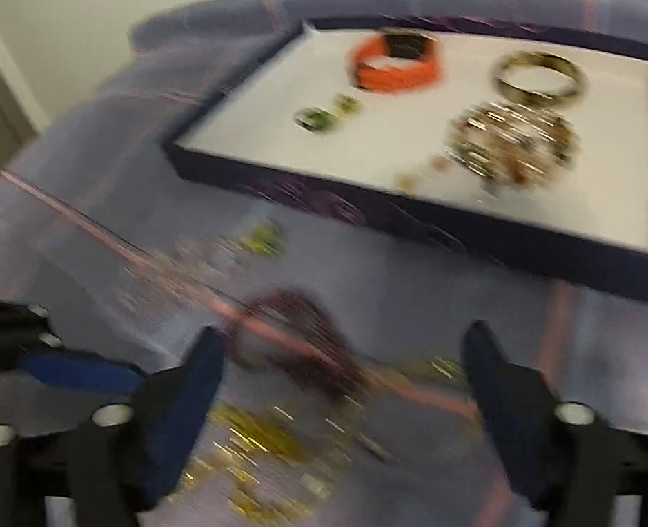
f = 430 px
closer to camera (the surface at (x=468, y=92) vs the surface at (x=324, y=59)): The surface at (x=468, y=92)
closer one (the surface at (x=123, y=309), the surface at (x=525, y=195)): The surface at (x=525, y=195)
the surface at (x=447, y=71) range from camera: 26.9 centimetres
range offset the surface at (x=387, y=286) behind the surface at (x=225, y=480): 3.6 centimetres
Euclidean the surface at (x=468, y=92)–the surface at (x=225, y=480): 25.7 centimetres
